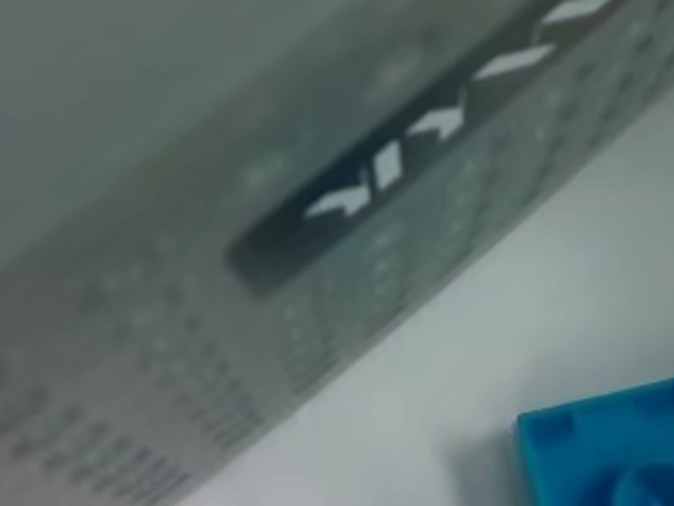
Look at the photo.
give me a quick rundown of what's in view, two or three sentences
a big greyish surface covered in blurry print runs diagonally across the upper left, with a dark stripe carrying white marks. below it is a plain pale surface, and part of a bright blue object pokes in at the bottom right. the whole shot is pretty blurry.
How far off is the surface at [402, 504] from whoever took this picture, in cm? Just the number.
19.2
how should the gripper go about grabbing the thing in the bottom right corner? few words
get it fully in view first
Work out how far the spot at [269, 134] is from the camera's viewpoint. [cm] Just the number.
7.5
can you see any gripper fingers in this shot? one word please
no
